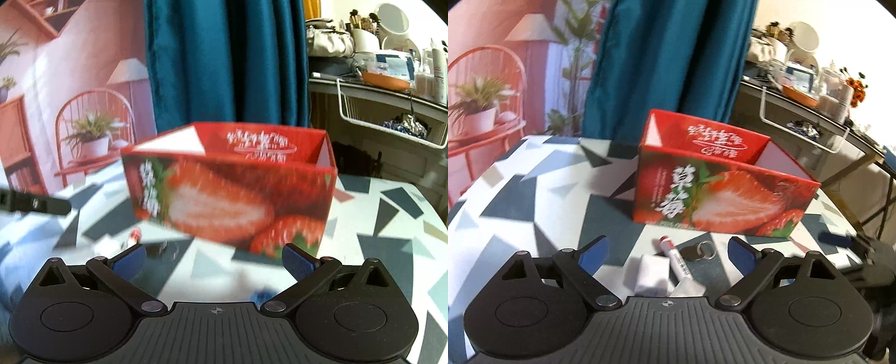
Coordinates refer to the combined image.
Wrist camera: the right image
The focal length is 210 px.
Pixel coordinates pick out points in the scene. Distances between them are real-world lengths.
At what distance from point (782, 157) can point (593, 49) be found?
1.01 meters

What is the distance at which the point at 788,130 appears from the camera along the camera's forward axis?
0.60 meters

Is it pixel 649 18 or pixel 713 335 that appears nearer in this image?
pixel 713 335

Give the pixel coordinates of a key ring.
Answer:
(701,252)

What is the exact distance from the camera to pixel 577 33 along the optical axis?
71.0cm

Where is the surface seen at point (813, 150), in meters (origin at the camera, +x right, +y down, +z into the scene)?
(0.901, -0.233, 1.048)

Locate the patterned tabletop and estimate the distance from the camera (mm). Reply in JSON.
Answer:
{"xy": [518, 196], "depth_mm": 303}

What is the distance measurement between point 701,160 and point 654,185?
71 mm

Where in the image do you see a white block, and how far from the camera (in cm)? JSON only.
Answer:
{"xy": [650, 276], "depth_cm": 22.4}

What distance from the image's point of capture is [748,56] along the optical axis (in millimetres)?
586

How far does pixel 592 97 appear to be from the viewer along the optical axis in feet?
1.57

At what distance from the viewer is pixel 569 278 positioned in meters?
0.07

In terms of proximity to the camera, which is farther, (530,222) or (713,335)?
(530,222)

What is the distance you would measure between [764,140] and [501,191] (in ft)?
1.95

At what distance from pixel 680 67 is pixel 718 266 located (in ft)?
1.48

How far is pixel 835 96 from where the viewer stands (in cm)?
75.9

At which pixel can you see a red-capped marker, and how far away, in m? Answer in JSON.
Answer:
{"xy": [676, 257], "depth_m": 0.259}

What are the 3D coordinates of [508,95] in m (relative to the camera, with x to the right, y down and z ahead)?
(-0.624, -0.365, 0.580)

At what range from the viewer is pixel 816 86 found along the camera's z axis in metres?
0.72

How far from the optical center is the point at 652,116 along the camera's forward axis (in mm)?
429

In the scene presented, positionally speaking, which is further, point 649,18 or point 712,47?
point 712,47
